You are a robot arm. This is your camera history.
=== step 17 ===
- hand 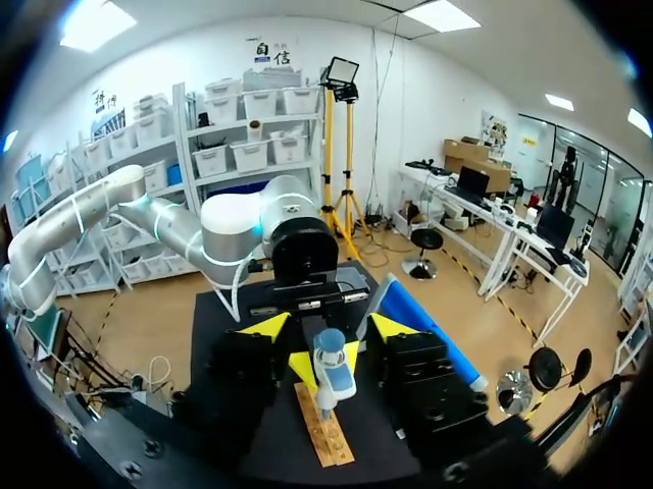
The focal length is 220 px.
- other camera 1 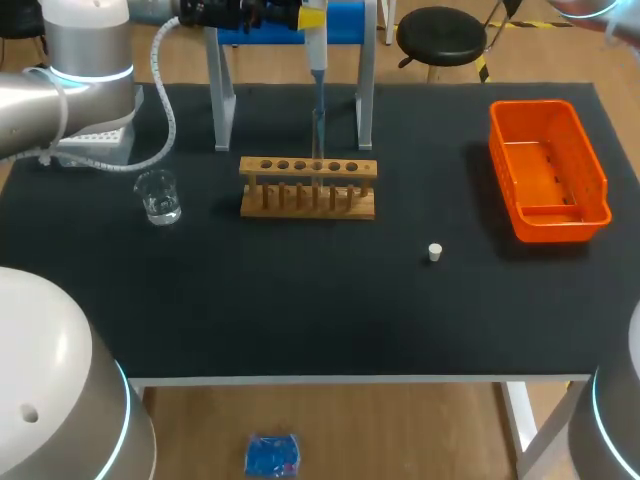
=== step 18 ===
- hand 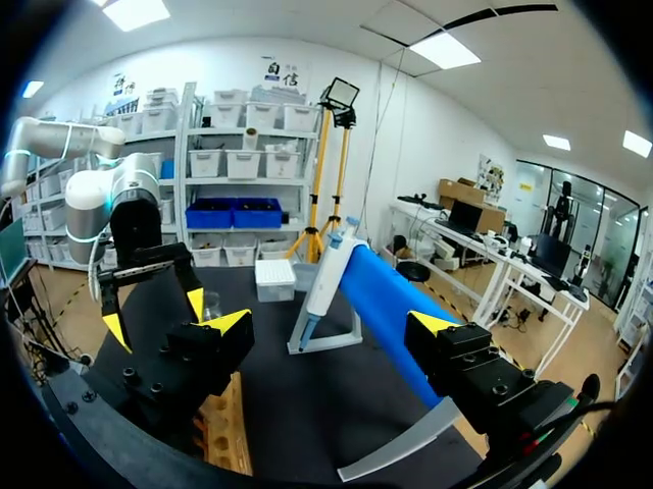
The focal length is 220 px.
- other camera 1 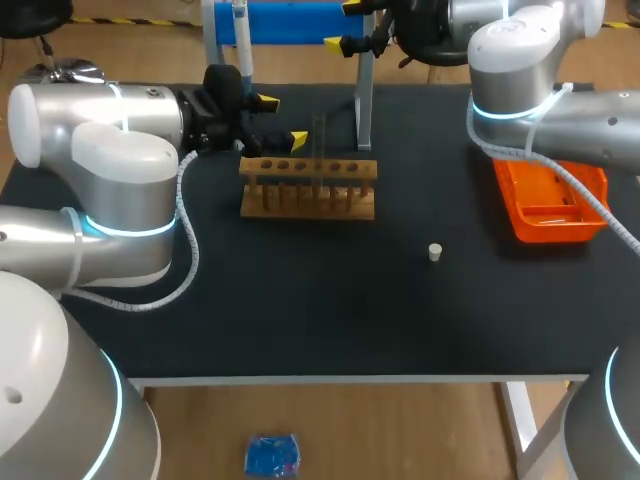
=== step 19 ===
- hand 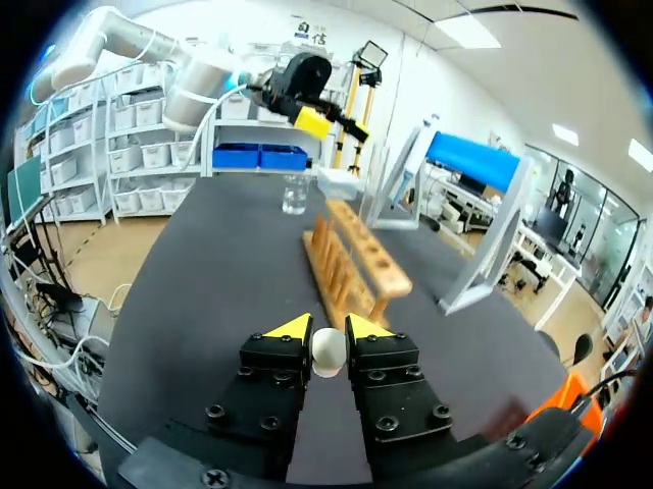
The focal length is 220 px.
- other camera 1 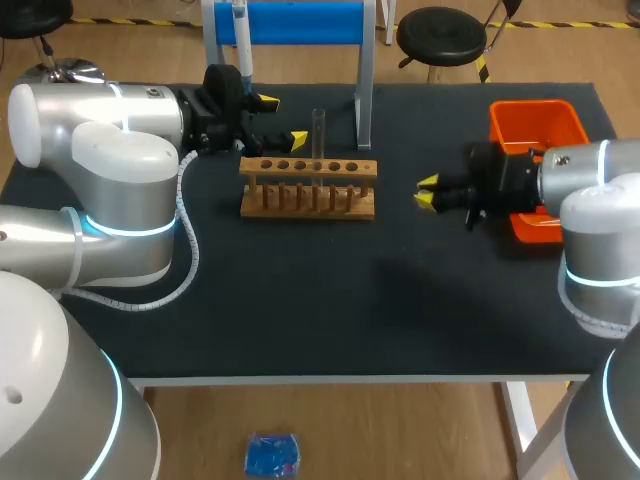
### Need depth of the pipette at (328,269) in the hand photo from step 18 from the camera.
0.28m or so.

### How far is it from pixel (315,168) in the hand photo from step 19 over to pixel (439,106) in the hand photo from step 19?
About 2.22m.

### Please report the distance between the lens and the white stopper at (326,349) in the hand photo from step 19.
0.09m.

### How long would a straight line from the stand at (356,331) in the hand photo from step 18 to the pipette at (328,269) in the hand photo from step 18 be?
About 0.23m, straight-line.

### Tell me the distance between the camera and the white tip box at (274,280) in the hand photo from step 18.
Around 0.54m.

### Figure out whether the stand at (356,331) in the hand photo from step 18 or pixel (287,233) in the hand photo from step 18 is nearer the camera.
The stand at (356,331) in the hand photo from step 18, it seems.

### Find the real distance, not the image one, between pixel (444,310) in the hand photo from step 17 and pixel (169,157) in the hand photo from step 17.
Just about 2.90m.

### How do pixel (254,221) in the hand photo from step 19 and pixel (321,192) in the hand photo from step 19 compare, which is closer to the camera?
The nearer one is pixel (254,221) in the hand photo from step 19.

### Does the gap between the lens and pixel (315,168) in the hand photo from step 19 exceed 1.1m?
Yes.

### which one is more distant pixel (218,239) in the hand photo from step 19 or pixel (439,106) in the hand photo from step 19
Pixel (439,106) in the hand photo from step 19 is further away.

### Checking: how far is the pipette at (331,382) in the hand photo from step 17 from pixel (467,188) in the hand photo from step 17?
I get 2.23m.

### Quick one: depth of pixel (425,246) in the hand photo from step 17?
It's about 1.75m away.

